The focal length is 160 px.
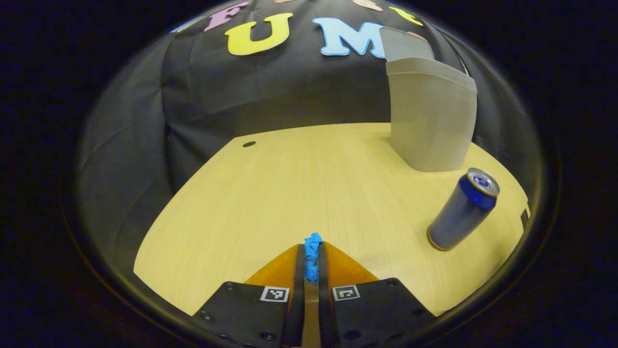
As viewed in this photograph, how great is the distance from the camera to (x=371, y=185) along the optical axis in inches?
10.90

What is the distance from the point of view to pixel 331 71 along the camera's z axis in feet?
1.667

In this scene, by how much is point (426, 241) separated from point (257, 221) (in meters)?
0.263

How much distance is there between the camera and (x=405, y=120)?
0.296 meters

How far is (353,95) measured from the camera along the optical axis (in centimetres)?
57.7

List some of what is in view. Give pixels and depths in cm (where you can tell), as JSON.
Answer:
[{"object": "blue pop can", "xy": [460, 210]}, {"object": "grey bin", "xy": [429, 121], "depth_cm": 22.3}, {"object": "crumpled blue paper", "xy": [313, 240], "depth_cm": 13.9}, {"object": "wooden desktop", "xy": [270, 193], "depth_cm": 29.2}]

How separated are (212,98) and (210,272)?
0.803 meters

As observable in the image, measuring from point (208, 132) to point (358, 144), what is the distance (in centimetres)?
75.5

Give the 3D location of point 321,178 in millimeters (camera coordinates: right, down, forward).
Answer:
(26, 0, 316)

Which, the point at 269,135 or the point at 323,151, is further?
the point at 269,135

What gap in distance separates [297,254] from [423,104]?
349mm

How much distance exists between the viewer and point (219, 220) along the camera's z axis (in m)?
0.238

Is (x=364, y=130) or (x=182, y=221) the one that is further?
(x=364, y=130)

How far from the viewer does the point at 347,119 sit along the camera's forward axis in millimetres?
653

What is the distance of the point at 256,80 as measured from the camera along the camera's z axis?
52.8 centimetres

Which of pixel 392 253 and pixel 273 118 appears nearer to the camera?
pixel 392 253

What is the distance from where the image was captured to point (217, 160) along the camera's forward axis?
1.550ft

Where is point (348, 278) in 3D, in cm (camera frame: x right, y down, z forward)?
(2.5, 7.1, 7.5)
